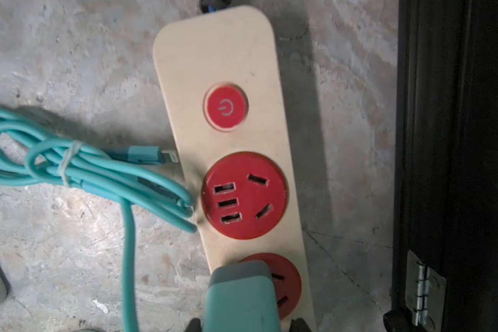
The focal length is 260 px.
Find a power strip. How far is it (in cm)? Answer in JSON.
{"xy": [214, 51], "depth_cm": 9.8}
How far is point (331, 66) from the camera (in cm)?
12.7
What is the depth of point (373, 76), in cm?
12.9
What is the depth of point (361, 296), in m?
0.17
